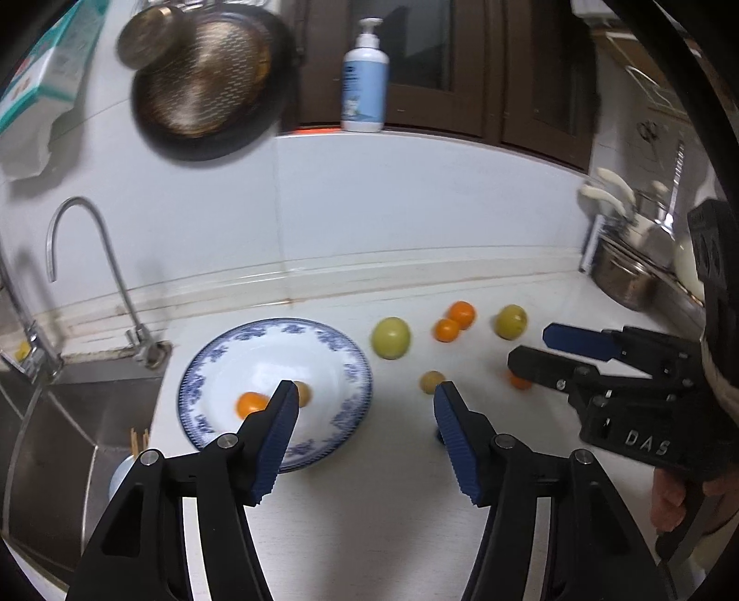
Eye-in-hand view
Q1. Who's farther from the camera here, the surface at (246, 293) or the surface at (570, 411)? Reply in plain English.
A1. The surface at (246, 293).

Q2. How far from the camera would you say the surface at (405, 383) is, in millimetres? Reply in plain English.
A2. Its depth is about 307mm.

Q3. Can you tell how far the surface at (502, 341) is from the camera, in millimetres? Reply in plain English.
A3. It's 370mm away.

